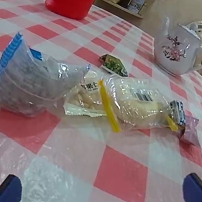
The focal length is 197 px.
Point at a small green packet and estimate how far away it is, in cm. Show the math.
Location: (113, 66)
Endpoints: (100, 60), (127, 70)
Size in pixels = sqrt((127 - 100)^2 + (70 - 60)^2) = 29 px
Actual size: about 5.2 cm
Distance from the camera = focal length * actual size / size in pixels = 197 * 5.2 / 29 = 35.3 cm
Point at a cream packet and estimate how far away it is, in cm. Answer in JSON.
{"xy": [83, 103], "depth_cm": 22.3}
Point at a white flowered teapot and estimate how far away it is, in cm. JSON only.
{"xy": [178, 48], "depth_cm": 49.3}
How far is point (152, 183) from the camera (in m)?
0.202
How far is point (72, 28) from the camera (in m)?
0.447
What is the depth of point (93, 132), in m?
0.218
